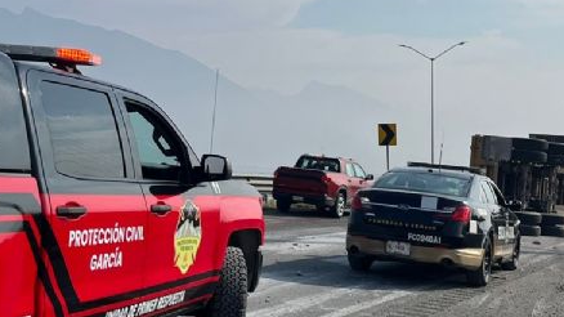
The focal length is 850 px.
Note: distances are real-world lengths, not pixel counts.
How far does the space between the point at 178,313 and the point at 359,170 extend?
74.4 feet

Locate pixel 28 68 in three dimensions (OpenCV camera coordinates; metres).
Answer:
(-1.30, -0.46, 4.50)

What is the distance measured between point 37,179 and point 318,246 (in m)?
11.6

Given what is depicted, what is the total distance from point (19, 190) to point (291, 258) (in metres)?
9.62

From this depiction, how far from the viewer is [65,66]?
4.97 metres

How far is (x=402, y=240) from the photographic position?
11.1 metres

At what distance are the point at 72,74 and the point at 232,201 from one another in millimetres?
1919

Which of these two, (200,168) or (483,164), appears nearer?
(200,168)

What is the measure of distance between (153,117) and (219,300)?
4.75ft

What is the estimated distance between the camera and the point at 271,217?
2467 centimetres

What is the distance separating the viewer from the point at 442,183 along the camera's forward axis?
1176 centimetres

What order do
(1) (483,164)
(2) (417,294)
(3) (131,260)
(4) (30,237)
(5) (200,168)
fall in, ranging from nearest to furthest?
(4) (30,237) → (3) (131,260) → (5) (200,168) → (2) (417,294) → (1) (483,164)

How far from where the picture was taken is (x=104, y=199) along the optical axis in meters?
4.70

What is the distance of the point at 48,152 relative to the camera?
14.4 ft

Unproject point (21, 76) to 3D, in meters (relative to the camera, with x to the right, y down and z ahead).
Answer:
(-1.31, -0.41, 4.40)

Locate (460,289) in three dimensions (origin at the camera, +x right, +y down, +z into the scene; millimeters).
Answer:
(2364, 1729, 11045)

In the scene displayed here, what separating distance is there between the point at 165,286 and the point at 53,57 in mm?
1584

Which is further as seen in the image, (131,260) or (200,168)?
(200,168)

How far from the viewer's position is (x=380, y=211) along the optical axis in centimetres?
1130

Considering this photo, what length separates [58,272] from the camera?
4264mm

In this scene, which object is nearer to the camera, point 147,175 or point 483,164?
point 147,175

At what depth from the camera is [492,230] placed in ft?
38.6

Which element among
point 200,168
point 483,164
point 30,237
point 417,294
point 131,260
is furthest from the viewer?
point 483,164
